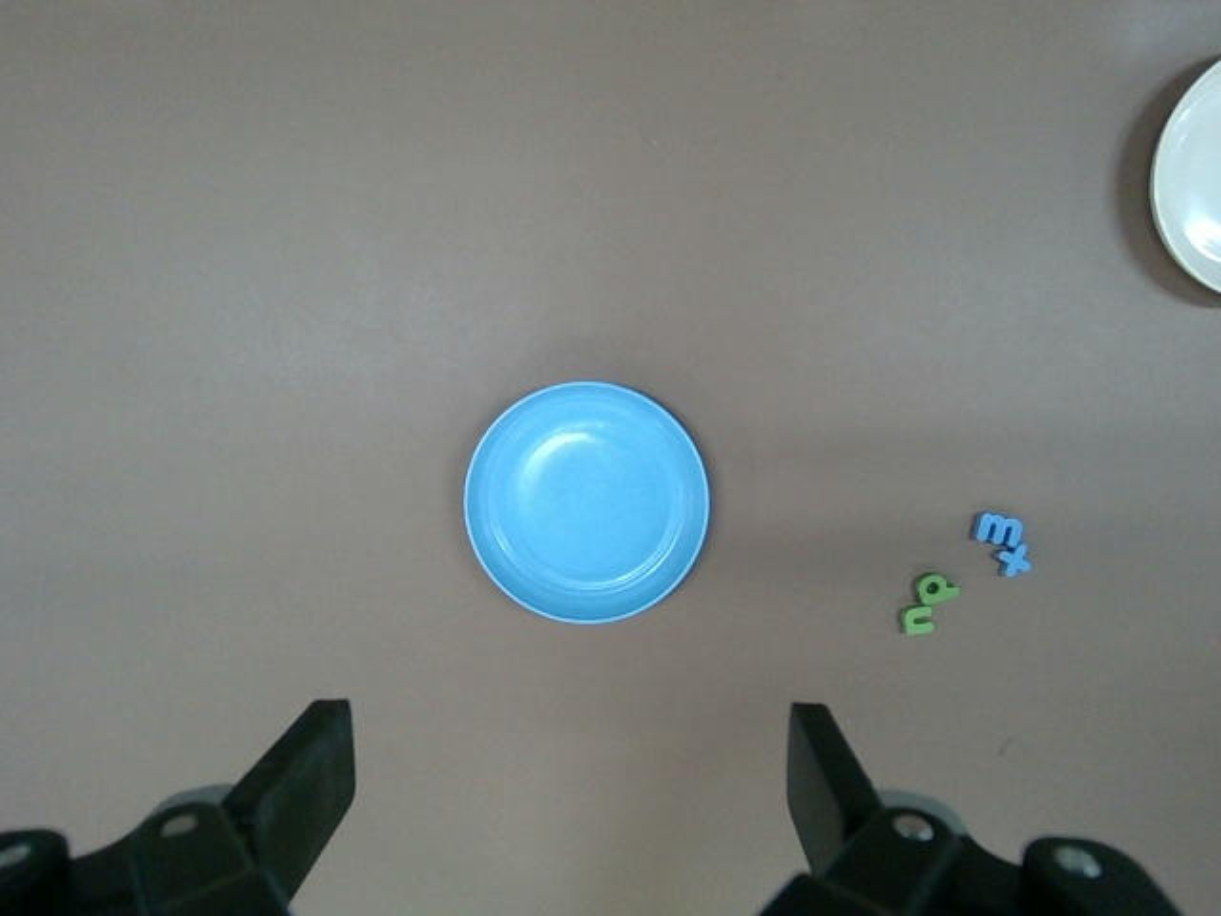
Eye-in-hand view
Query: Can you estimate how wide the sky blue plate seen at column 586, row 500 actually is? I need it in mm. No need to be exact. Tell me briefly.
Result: roughly 201 mm
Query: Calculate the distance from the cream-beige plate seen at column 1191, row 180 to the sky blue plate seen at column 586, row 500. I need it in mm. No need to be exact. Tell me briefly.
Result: I get 541 mm.
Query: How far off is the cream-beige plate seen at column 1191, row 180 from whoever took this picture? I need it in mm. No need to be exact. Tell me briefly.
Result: Depth: 575 mm.
